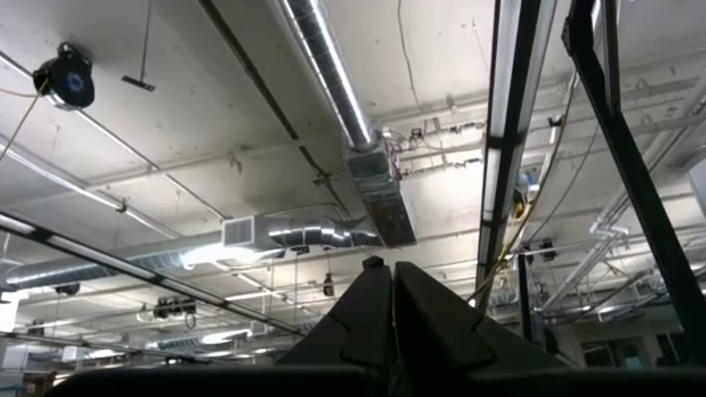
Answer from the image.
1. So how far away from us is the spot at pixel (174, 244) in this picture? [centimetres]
321.3 cm
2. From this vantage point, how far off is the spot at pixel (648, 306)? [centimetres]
423.4 cm
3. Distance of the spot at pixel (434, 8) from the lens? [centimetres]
171.1 cm
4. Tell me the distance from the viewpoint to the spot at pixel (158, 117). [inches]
85.0 in
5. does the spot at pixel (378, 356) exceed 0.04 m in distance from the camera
yes
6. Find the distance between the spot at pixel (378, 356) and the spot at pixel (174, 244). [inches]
135.4 in
